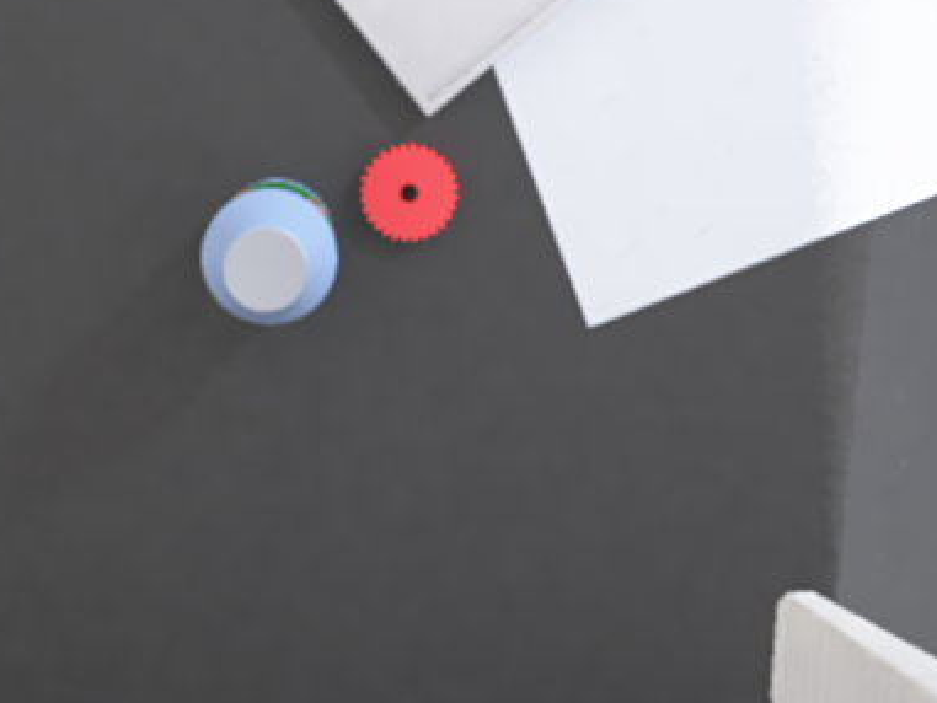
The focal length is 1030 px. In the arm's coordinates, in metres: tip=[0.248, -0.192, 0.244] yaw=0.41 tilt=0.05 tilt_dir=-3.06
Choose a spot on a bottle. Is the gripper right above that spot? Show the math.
Bottle: pixel (271, 251)
Going straight down, the gripper lands at: (302, 264)
Offset right in the picture ~ -0.011 m
Offset up in the picture ~ 0.005 m
Picture right, in the arm's axes = (cos(yaw), sin(yaw)) = (cos(0.41), sin(0.41)) = (0.917, 0.399)
Picture up, in the arm's axes = (-sin(yaw), cos(yaw)) = (-0.399, 0.917)
Move = offset right * picture right + offset up * picture up = -0.011 * (0.917, 0.399) + 0.005 * (-0.399, 0.917) = (-0.012, 0.000) m
Target = tip + move = (0.248, -0.192) + (-0.012, 0.000) = (0.236, -0.192) m
Length of the move = sqrt((-0.012)**2 + 0.000**2) = 0.012 m
Lined up (within 0.02 m)? 0.012 < 0.02, so yes
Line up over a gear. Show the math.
Gear: pixel (409, 173)
Going straight down, the gripper lands at: (302, 264)
Offset right in the picture ~ 0.047 m
Offset up in the picture ~ 0.029 m
Picture right, in the arm's axes = (cos(yaw), sin(yaw)) = (cos(0.41), sin(0.41)) = (0.917, 0.399)
Picture up, in the arm's axes = (-sin(yaw), cos(yaw)) = (-0.399, 0.917)
Move = offset right * picture right + offset up * picture up = 0.047 * (0.917, 0.399) + 0.029 * (-0.399, 0.917) = (0.032, 0.045) m
Target = tip + move = (0.248, -0.192) + (0.032, 0.045) = (0.280, -0.147) m
Length of the move = sqrt(0.032**2 + 0.045**2) = 0.055 m
Lined up to begin with (within 0.02 m)? 0.055 >= 0.02, so no
